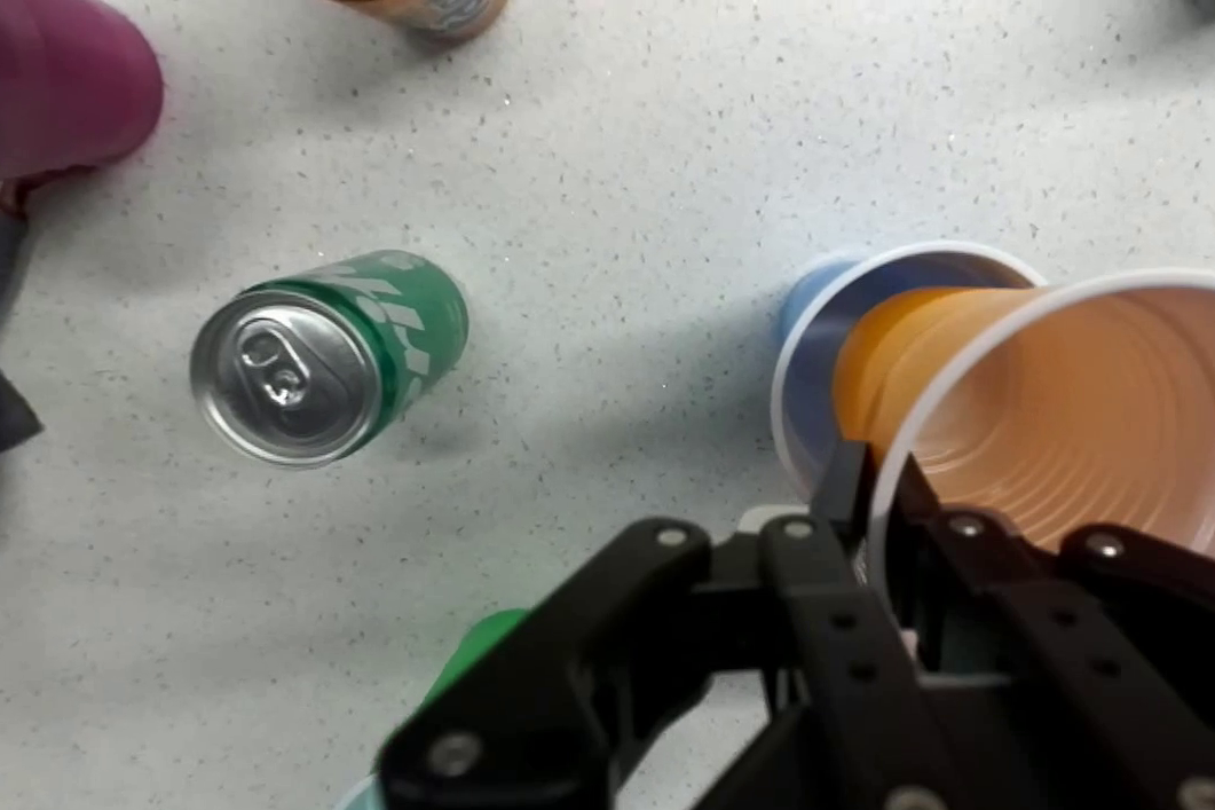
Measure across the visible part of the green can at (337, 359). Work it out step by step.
Physical size: about 5.1 cm
Edge pixels: (278, 280), (387, 425)
Size in pixels = sqrt((387 - 278)^2 + (425 - 280)^2) = 181 px
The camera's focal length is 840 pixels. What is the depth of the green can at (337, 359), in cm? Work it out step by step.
Distance = focal length * physical size / size in pixels = 840 * 5.1 / 181 = 23.7 cm
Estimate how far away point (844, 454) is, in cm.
15.9
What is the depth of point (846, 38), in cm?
32.7
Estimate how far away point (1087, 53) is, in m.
0.333
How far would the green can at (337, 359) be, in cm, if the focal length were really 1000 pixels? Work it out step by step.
Distance = focal length * physical size / size in pixels = 1000 * 5.1 / 181 = 28.2 cm
